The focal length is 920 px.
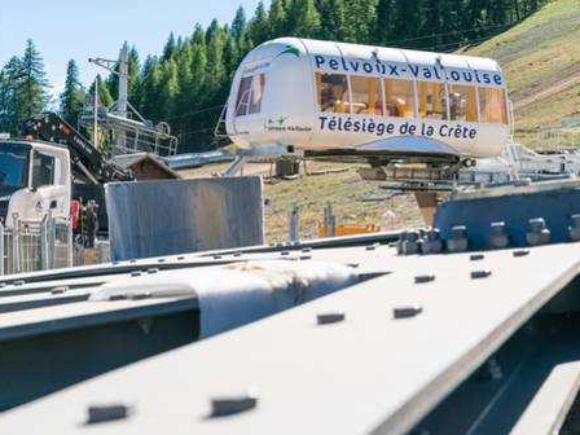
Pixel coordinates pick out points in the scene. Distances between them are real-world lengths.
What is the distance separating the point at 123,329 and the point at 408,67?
60.1 ft

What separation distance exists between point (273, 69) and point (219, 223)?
11913 mm

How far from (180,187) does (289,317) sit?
574 cm

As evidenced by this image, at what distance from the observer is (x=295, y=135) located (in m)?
19.9

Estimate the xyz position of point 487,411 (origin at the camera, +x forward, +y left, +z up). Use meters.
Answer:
(2.74, -0.59, -0.58)

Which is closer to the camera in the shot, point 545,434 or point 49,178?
point 545,434

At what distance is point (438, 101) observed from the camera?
21.5 m

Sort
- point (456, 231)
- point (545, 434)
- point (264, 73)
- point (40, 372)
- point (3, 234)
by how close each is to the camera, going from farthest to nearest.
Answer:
1. point (264, 73)
2. point (3, 234)
3. point (456, 231)
4. point (40, 372)
5. point (545, 434)

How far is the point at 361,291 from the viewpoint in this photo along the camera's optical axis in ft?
10.2

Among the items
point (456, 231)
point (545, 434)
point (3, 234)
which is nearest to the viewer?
point (545, 434)

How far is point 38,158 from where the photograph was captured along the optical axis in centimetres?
2159

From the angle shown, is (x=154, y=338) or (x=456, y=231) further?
(x=456, y=231)

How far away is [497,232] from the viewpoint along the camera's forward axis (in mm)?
4707

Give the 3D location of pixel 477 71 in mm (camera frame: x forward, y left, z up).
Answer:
(22104, -4539, 3537)

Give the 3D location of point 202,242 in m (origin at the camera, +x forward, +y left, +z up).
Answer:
(8.30, 0.78, -0.23)

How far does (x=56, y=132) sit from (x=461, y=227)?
23693 millimetres

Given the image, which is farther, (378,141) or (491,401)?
(378,141)

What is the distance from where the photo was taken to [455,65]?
2191 centimetres

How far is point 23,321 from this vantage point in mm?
3024

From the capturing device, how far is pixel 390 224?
2474 cm

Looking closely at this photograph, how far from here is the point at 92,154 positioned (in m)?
28.1

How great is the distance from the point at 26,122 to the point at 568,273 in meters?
25.2

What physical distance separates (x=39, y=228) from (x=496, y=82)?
1254 centimetres
